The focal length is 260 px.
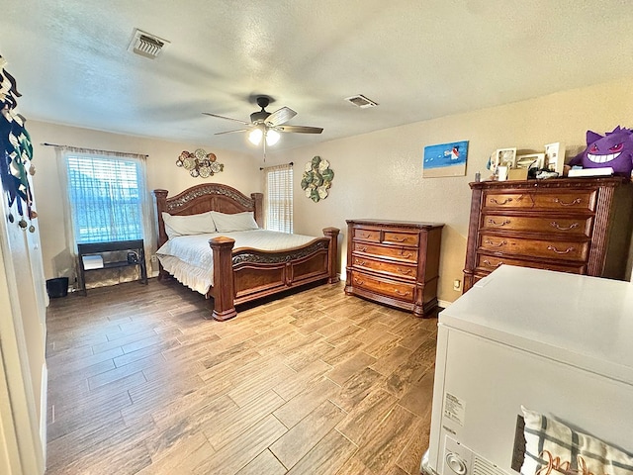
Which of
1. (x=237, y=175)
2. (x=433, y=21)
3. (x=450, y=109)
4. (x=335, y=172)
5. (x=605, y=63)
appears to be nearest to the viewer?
(x=433, y=21)

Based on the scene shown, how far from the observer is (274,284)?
3.47 m

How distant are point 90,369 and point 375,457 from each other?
2.21 metres

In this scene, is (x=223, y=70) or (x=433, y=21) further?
(x=223, y=70)

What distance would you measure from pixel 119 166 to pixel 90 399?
3.51 metres

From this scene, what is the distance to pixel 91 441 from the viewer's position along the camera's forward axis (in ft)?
4.73

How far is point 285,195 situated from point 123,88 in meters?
3.16

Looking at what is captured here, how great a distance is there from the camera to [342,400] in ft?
5.80

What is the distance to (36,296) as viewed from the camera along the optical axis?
6.83ft

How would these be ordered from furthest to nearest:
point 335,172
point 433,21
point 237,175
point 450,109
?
point 237,175
point 335,172
point 450,109
point 433,21

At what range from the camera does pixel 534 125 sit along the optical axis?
250cm

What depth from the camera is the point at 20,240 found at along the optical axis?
165 cm

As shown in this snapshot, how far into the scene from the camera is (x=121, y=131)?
386 cm

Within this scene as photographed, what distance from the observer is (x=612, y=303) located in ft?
3.68

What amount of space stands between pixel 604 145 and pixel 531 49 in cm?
102

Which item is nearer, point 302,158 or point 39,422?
point 39,422

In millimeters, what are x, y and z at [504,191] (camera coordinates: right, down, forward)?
(1708, -417, 2357)

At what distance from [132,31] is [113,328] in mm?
2677

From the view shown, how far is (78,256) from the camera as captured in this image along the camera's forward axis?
3611mm

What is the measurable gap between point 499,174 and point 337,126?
201 cm

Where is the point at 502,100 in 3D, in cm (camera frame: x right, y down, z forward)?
(183, -134, 255)

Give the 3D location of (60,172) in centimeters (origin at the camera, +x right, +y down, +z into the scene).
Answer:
(-352, -89, 358)

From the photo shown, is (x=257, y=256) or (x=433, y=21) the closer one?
(x=433, y=21)
